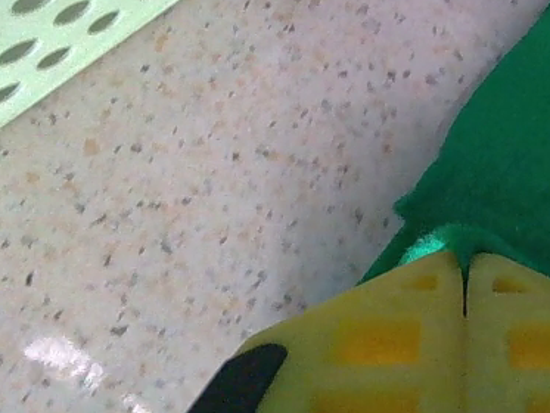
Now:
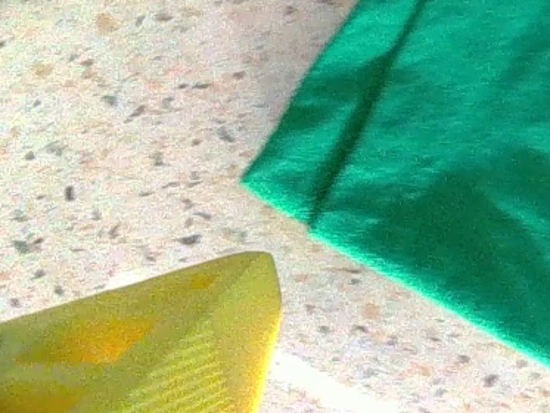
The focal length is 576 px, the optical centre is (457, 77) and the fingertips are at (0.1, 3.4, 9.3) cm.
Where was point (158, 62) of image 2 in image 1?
[126, 183]
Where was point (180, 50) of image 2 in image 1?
[145, 175]
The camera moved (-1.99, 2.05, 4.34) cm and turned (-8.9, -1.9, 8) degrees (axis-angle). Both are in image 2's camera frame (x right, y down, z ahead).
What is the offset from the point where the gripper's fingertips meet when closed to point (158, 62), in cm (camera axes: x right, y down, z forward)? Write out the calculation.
Match in image 1: (126, 183)
Lens distortion: small
Corrected for the turn = (126, 183) rotated by (8.9, 1.9, -8) degrees = (169, 133)
Shift in y = 133 - 62 = 71 px
Pixels from centre = 133 - 77 = 56 px
Depth = (focal length · move down - pixels from centre · move ahead) / shift = (576 · 2.05 - 56 · 4.34) / 71 = (1180.8 - 243.04) / 71 = 937.76 / 71 = 13.2 cm
Right of the camera = (x - centre x) · depth / focal length = (158 - 457) · 13.2 / 576 = -6.9 cm
Down from the camera = (y - centre y) · depth / focal length = (62 - 77) · 13.2 / 576 = -0.3 cm
Offset = (right, down, depth) - fingertips = (-6.9, -0.3, 13.2) - (0.1, 3.4, 9.3) = (-7.0, -3.7, 3.9) cm
Between the fingers? no
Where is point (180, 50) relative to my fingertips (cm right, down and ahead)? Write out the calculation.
Match in image 1: (145, 175)
Lens distortion: small
Corrected for the turn = (145, 175) rotated by (8.9, 1.9, -8) degrees = (185, 123)
Shift in y = 123 - 50 = 73 px
Pixels from centre = 123 - 77 = 46 px
Depth = (focal length · move down - pixels from centre · move ahead) / shift = (576 · 2.05 - 46 · 4.34) / 73 = (1180.8 - 199.64) / 73 = 981.16 / 73 = 13.4 cm
Right of the camera = (x - centre x) · depth / focal length = (180 - 457) · 13.4 / 576 = -6.4 cm
Down from the camera = (y - centre y) · depth / focal length = (50 - 77) · 13.4 / 576 = -0.6 cm
Offset = (right, down, depth) - fingertips = (-6.4, -0.6, 13.4) - (0.1, 3.4, 9.3) = (-6.5, -4.0, 4.1) cm
Between the fingers? no
